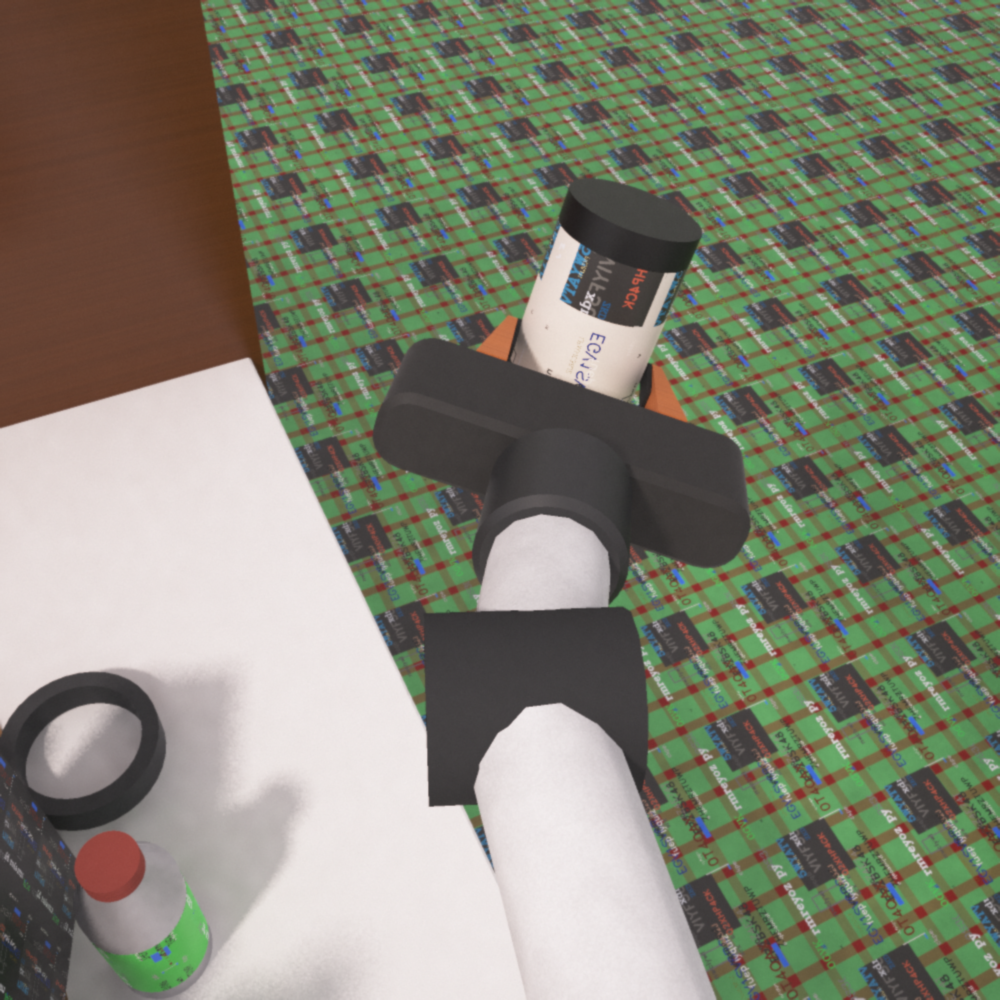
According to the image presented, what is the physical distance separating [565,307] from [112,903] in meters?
0.354

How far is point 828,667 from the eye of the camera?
1.799m

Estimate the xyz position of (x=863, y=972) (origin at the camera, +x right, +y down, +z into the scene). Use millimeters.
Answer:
(495, 644, 1507)

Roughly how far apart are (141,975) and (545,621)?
39.7 centimetres

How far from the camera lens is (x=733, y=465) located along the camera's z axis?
0.449 m

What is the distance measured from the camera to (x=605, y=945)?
0.247 metres

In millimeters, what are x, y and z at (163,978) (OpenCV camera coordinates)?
(-180, 257, 593)

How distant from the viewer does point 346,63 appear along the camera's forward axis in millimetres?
2834

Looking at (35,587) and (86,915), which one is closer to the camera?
(86,915)

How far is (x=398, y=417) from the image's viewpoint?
1.380 feet

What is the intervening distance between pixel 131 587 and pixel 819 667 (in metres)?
1.297

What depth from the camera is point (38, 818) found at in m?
0.587

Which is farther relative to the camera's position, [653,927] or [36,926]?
[36,926]

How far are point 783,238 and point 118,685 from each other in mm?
2096

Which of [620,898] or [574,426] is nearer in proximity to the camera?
[620,898]

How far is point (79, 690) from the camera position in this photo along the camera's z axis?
0.711 m

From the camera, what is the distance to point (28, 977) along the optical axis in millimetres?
559
